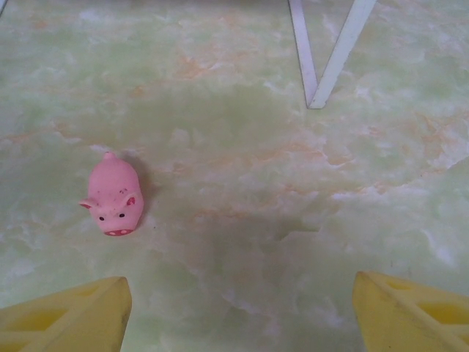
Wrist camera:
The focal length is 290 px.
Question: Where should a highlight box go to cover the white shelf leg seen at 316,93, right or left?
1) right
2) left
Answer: 1

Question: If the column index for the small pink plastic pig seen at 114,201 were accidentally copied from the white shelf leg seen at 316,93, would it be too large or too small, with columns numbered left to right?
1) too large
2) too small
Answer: 1

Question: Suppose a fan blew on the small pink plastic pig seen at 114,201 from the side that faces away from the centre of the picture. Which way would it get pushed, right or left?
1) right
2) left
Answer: 1

